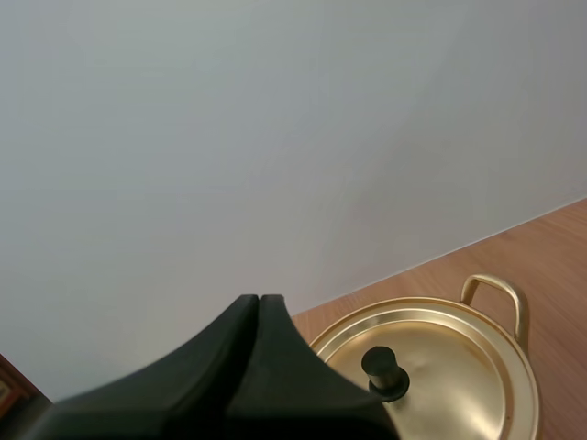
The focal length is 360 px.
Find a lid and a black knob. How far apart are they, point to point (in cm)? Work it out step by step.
Lid: at (468, 385), depth ≈ 22.3 cm
Black knob: at (388, 378), depth ≈ 21.9 cm
Difference in the image plane ≈ 5.2 cm
Depth difference = 22.3 − 21.9 = 0.4 cm
Total distance = √(difference in the image plane² + depth difference²) = √(5.2² + 0.4²) = 5.2 cm
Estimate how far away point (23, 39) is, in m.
0.32
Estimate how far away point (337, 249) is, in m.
0.43
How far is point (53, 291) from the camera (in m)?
0.43
